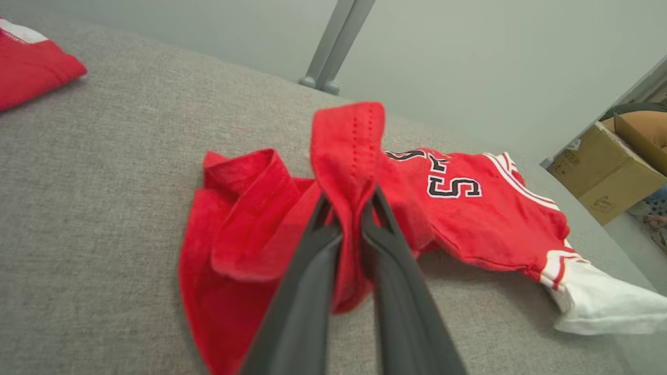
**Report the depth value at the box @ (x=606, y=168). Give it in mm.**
Roughly 900 millimetres.

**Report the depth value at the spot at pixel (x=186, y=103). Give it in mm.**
Roughly 229 millimetres.

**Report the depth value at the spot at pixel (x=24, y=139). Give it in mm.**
Roughly 156 millimetres.

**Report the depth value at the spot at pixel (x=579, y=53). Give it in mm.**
Roughly 697 millimetres.

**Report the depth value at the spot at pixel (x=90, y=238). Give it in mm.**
Roughly 142 millimetres.

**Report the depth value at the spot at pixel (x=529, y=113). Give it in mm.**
Roughly 814 millimetres.

